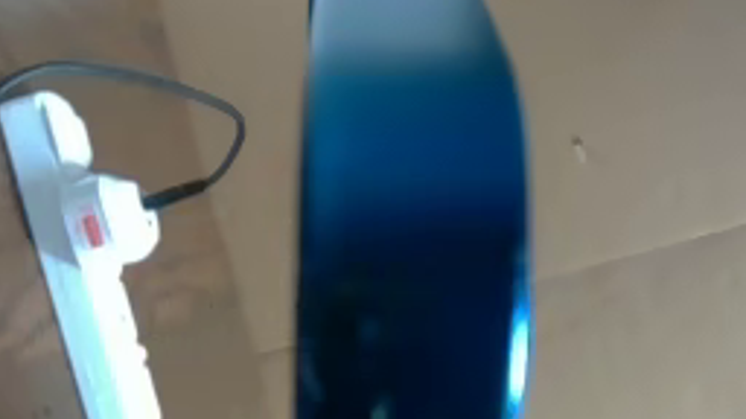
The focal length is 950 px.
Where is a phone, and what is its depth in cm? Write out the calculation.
Pixel: (409, 321)
Edge pixels: (297, 352), (524, 356)
Size in pixels = sqrt((524 - 297)**2 + (356 - 352)**2) = 227 px
Physical size ~ 1.2 cm
Distance = focal length * physical size / size in pixels = 950 * 1.2 / 227 = 5.0 cm
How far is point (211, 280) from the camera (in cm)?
88.5
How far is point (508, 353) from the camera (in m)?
0.052
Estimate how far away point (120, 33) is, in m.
0.800
